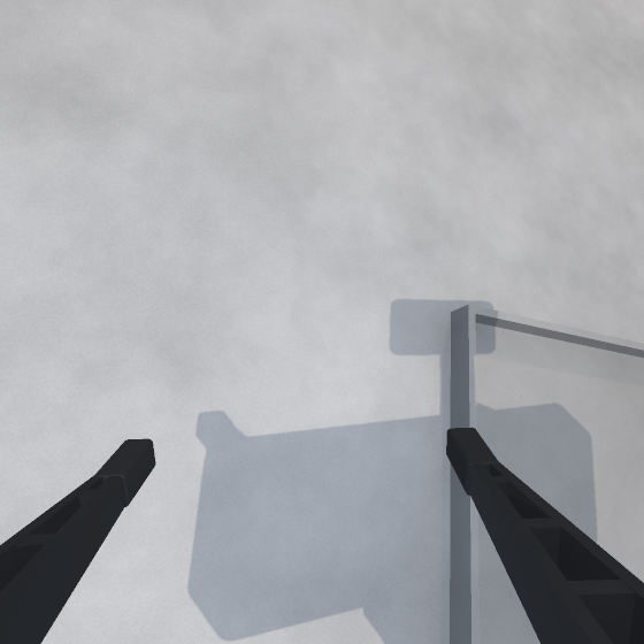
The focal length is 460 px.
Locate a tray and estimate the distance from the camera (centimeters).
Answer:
(551, 441), 23.9 centimeters

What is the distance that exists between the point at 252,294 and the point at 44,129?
0.358 feet

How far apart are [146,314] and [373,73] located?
0.188 metres

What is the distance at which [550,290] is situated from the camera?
269mm

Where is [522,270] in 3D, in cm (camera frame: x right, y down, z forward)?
(11.7, -3.0, 26.5)

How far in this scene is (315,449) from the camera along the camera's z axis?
0.647ft

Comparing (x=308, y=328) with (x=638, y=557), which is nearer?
(x=308, y=328)

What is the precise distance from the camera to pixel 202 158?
212 mm

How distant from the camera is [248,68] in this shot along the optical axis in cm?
23.3

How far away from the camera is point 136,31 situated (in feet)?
0.707

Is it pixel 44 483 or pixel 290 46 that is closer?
pixel 44 483

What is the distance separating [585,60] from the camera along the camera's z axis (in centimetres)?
34.0

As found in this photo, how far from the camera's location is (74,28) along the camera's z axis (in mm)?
205

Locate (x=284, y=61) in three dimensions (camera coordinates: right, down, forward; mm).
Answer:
(-20, -138, 242)

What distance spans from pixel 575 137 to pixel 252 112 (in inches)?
8.92

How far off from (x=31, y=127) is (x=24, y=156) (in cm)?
1.4

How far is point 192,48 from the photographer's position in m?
0.224

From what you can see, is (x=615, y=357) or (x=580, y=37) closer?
(x=615, y=357)
